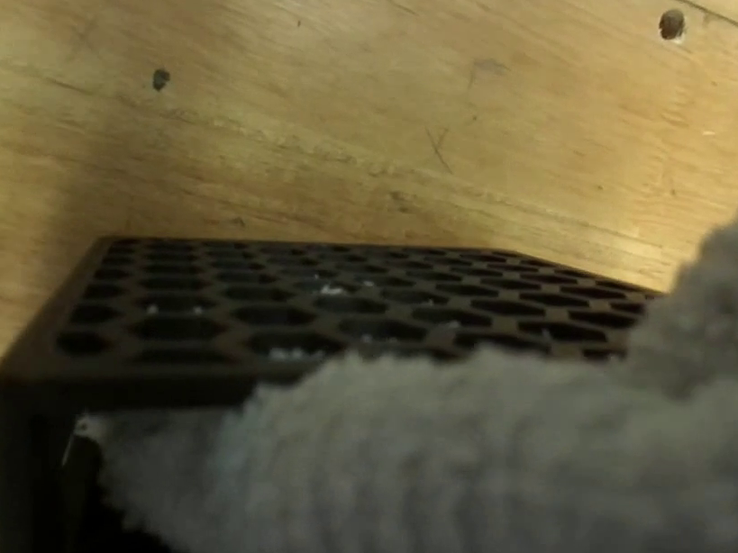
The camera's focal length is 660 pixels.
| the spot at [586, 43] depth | 225 mm |
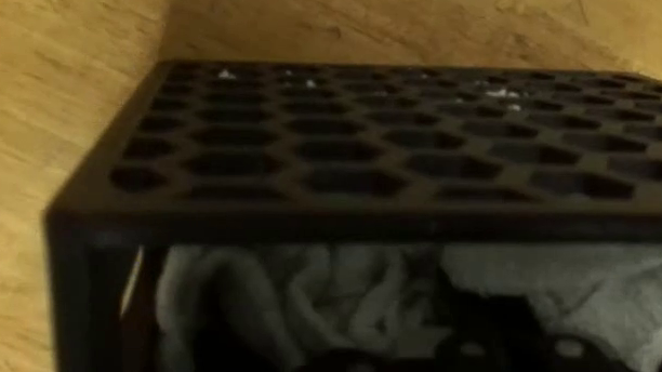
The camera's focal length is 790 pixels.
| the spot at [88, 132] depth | 217 mm |
